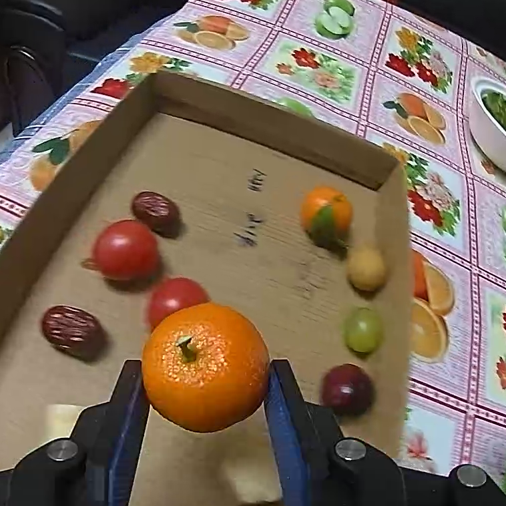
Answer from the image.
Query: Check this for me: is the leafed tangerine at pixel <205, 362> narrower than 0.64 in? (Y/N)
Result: N.
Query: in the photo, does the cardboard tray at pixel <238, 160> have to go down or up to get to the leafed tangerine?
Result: Down.
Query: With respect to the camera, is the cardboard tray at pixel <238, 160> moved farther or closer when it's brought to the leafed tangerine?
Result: Closer.
